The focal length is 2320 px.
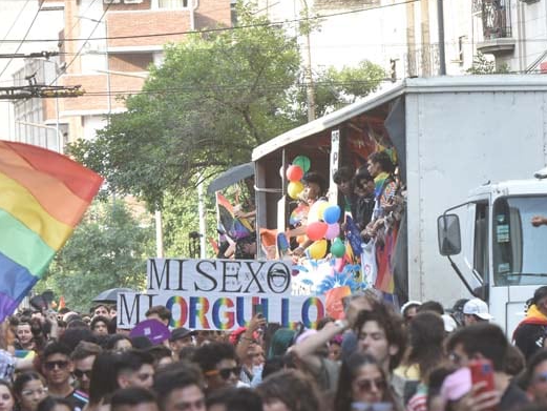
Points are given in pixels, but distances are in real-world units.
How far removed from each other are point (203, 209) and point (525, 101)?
41.6m

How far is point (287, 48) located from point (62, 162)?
40.4m

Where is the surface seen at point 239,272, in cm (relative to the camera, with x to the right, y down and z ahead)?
(-28, 55, 1903)

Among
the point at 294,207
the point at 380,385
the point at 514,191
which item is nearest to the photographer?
the point at 380,385

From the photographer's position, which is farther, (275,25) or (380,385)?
(275,25)

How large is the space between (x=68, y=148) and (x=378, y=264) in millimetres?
41816

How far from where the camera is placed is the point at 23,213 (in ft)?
55.6

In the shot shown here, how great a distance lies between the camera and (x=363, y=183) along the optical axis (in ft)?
76.9

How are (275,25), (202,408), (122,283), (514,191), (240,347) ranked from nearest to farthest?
(202,408) → (240,347) → (514,191) → (275,25) → (122,283)

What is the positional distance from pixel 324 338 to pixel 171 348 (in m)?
2.80

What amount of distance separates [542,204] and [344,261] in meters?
3.93

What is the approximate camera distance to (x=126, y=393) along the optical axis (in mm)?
9029

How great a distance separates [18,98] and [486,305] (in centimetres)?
2654

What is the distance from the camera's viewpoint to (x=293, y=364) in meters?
12.6

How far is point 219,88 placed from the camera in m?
56.6

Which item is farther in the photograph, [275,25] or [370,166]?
[275,25]

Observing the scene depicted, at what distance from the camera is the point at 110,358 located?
1145 cm

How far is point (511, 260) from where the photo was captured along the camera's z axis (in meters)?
20.7

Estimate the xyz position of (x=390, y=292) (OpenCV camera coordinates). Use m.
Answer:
(1.10, 0.82, 21.93)

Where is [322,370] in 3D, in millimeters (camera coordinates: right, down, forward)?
(273, 913, 12816)

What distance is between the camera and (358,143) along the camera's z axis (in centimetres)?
2404

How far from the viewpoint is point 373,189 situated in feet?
75.3

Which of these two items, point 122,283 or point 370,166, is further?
point 122,283
